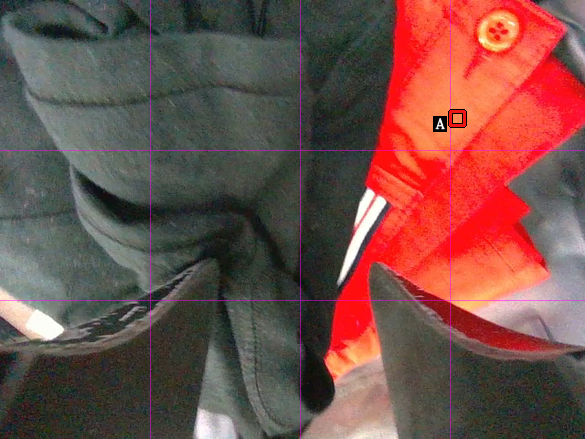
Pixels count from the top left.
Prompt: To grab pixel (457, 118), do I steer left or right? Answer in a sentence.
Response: Relative to the end effector, pixel (457, 118) falls on the right.

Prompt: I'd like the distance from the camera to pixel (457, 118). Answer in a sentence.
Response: The camera depth at pixel (457, 118) is 14.8 cm.

